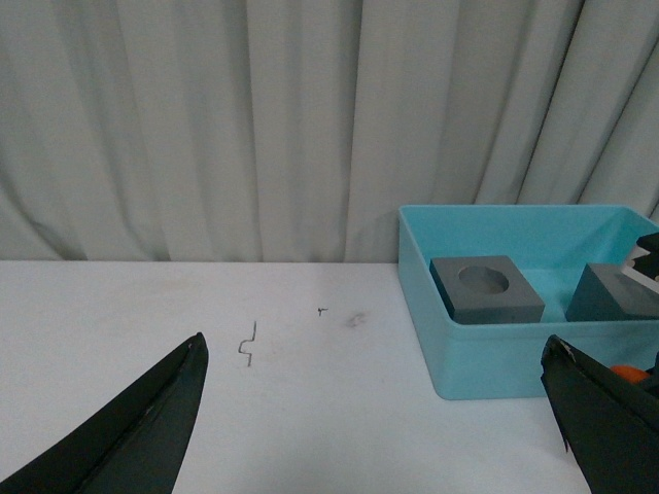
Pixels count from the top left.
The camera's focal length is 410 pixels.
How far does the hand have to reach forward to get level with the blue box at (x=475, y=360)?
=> Around 0.185 m forward.
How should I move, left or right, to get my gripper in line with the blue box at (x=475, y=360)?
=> The answer is right.
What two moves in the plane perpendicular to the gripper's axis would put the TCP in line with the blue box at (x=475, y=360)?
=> Go 0.119 m right and 0.191 m down.
